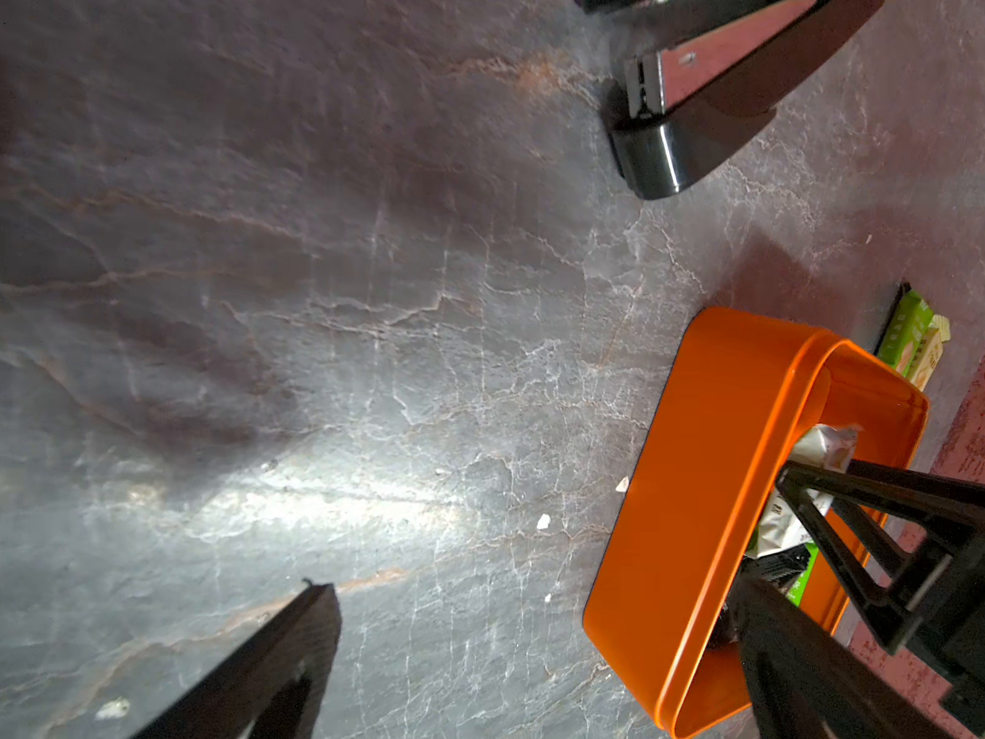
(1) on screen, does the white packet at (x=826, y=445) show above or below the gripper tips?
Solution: The white packet at (x=826, y=445) appears above the gripper tips in the image.
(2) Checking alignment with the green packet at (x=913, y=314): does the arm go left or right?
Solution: Right, judging by the image.
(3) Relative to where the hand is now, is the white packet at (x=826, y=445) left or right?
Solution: My answer: right.
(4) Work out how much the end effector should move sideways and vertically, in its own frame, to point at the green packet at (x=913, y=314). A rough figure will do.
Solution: It's 30 cm right and 3 cm down in the gripper's frame.
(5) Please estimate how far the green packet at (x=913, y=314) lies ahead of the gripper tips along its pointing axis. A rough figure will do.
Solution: 25 cm more.
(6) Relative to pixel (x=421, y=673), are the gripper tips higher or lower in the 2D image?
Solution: In the 2D image, the gripper tips appear higher than pixel (x=421, y=673).
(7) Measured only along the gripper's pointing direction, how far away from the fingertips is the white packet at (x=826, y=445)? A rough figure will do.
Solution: 11 cm forward.
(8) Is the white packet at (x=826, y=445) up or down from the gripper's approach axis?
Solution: Move the gripper down.
